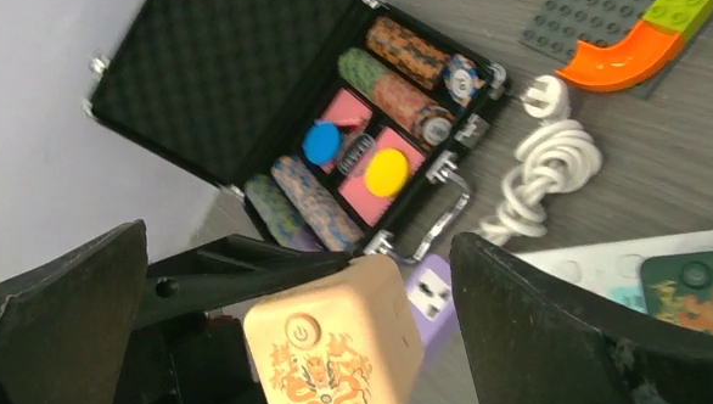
- How far off is the spot at pixel (45, 54) from whoever took this picture? Measure in cm. Roughly is fine.
- Roughly 59 cm.
- Q: distance between the white plug near (549, 97) and the cube near (336, 353)? Measure in cm. Roughly is fine.
- Roughly 31 cm.
- From where the camera is, is the white plug near (549, 97) the more distant one compared to the cube near (336, 353)? Yes or no?
- Yes.
- How far does the spot at pixel (355, 146) sit from the spot at pixel (577, 149)? Measure in cm. Roughly is fine.
- Roughly 23 cm.
- What's the depth of the spot at pixel (67, 3) in this frame? Measure in cm. Roughly is fine.
- Roughly 58 cm.
- If you measured straight from the spot at pixel (50, 287) to the spot at pixel (657, 351) with a ruler, what would you get? Measure in cm. Roughly is fine.
- Roughly 9 cm.
- Is it the case that the spot at pixel (310, 254) is closer to the camera than the spot at pixel (355, 146)? Yes or no?
- Yes.
- Which is the closer of the two, the spot at pixel (50, 287) or the spot at pixel (577, 149)?
- The spot at pixel (50, 287).
